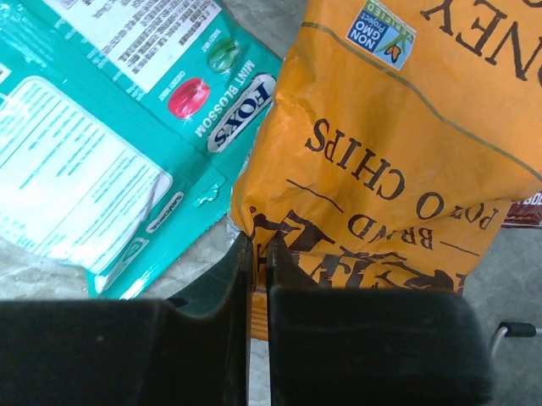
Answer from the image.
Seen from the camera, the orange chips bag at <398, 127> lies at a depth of 13.0cm.
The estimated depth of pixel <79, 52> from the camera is 10.7cm.
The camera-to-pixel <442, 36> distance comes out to 12.5cm.
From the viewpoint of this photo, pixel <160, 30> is 11.8cm away.
